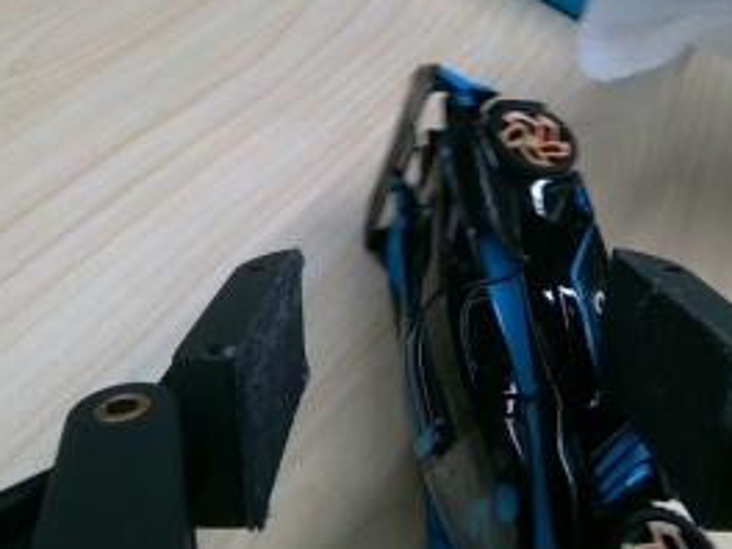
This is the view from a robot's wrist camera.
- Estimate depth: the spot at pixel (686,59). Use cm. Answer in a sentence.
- The camera is 26.9 cm from the spot at pixel (686,59).
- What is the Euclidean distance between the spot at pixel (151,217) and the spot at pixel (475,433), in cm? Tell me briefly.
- About 12.7 cm.
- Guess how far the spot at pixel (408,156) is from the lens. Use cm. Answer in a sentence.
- It's roughly 15.9 cm from the lens.
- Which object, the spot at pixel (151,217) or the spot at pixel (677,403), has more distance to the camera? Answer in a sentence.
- The farther one is the spot at pixel (151,217).
